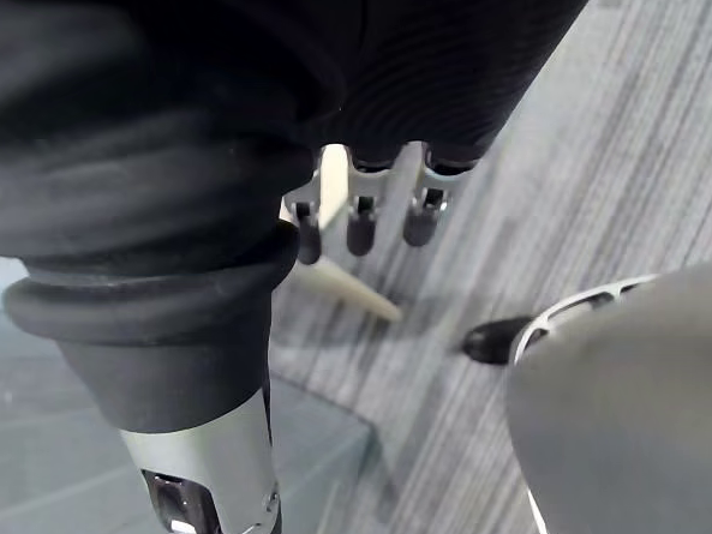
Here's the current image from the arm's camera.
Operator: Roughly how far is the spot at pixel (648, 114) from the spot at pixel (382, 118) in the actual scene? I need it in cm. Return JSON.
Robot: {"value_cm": 65.5}
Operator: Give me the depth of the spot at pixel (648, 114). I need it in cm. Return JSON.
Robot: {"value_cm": 54.3}
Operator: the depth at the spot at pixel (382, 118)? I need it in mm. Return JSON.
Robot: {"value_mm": 76}
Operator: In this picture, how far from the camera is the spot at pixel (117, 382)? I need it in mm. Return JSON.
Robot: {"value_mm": 61}
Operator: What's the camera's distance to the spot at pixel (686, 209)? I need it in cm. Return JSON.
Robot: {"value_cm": 51.4}
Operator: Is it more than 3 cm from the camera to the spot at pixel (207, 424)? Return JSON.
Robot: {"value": true}
